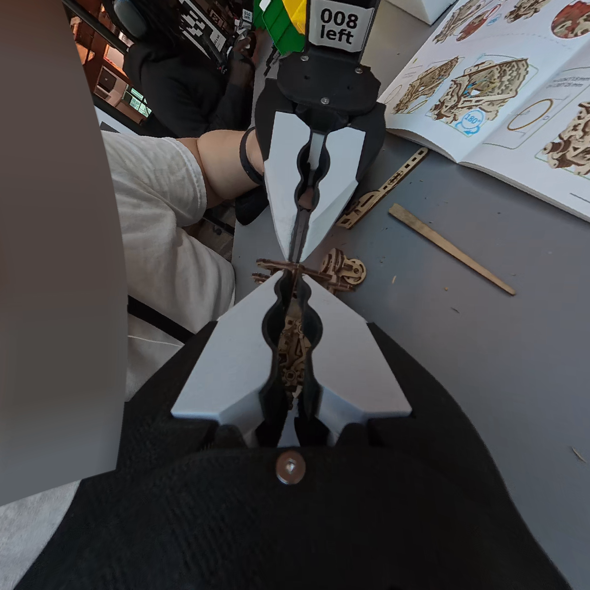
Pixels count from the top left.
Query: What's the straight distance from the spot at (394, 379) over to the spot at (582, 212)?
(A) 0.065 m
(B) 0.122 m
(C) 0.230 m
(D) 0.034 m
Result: B
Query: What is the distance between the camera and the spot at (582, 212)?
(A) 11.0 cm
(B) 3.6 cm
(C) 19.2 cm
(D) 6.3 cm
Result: A
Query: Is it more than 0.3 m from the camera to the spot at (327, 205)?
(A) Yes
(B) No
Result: B
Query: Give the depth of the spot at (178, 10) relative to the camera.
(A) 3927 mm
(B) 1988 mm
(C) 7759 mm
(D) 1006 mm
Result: D
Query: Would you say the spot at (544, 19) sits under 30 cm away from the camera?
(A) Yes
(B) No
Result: A
